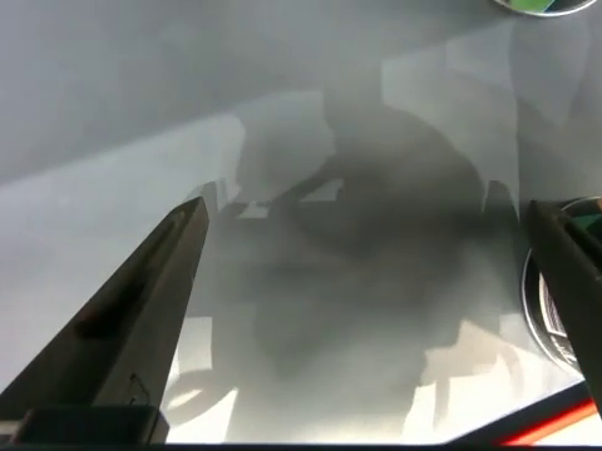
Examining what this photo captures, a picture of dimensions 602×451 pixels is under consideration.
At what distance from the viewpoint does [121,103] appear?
0.159 m

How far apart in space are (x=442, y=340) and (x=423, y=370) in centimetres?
1.4

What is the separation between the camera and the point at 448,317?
0.154 meters

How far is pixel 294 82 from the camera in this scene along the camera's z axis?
15.8 cm

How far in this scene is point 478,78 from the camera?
155mm

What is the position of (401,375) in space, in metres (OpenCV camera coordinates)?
(0.039, 0.058, 0.153)

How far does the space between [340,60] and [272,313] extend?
0.330ft

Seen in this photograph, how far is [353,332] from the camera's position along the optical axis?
0.154 m

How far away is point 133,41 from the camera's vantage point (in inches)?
6.35

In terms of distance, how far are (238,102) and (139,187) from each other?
0.049 metres

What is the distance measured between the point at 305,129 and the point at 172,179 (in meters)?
0.053

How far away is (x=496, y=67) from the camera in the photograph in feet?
0.510

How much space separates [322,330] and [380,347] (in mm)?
24

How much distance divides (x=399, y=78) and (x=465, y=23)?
36 millimetres

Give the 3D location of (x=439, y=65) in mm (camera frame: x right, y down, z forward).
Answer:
(55, -63, 156)

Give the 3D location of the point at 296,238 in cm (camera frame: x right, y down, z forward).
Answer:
(-0.1, 0.5, 15.5)

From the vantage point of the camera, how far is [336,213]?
0.155 meters

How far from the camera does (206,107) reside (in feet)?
0.519
